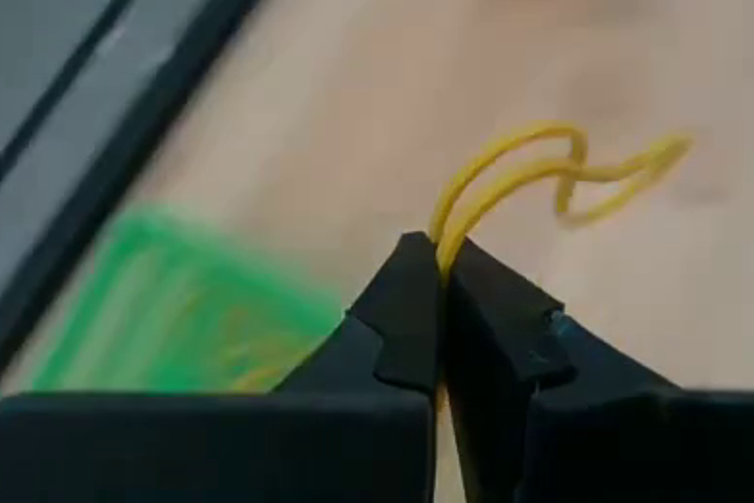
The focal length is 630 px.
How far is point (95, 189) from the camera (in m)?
0.330
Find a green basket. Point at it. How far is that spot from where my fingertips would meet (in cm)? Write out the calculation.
Where the fingertips would meet: at (435, 273), depth: about 11.0 cm
Green basket: at (193, 318), depth: about 29.8 cm
Forward = object depth - fingertip depth = 29.8 - 11.0 = 18.8 cm
Right of the fingertips: about -9.8 cm
Down from the fingertips: about 5.5 cm
Straight-line distance = sqrt(forward^2 + right^2 + down^2) = sqrt(18.8^2 + (-9.8)^2 + 5.5^2) = 21.9 cm
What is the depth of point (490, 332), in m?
0.071
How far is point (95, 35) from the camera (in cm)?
161.6
